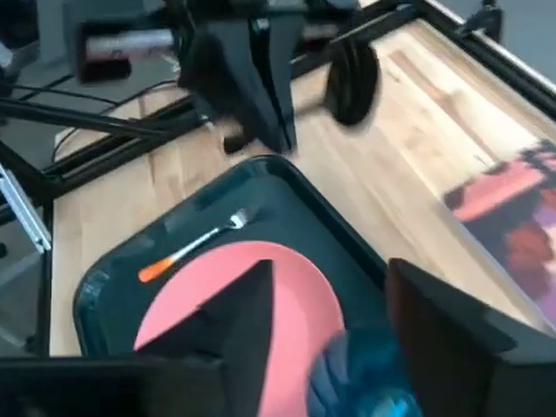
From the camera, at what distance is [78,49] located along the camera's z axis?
0.20 meters

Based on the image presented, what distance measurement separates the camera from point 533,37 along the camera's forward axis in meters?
1.70

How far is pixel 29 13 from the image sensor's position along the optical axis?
10.944 ft

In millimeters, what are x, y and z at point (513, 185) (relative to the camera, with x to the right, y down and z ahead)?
(277, -27, 440)

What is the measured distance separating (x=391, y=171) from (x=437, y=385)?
0.46 meters

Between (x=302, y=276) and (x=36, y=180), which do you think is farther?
(x=36, y=180)

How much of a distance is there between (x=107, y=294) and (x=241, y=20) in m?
0.45

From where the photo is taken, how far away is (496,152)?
477 millimetres

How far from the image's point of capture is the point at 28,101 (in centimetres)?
58.8

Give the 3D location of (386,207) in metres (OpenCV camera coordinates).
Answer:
(0.138, -0.001, 0.486)

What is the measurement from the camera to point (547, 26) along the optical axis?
170.7 centimetres

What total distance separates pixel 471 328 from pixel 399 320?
0.03 metres

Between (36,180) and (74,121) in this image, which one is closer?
(74,121)

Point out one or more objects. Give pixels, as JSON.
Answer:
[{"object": "bowl", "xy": [350, 80]}]

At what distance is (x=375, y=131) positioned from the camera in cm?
56.2

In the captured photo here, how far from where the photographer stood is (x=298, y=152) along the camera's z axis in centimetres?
58.5

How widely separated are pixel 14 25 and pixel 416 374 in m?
4.12

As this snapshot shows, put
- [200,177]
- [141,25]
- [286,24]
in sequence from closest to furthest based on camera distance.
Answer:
[141,25]
[286,24]
[200,177]
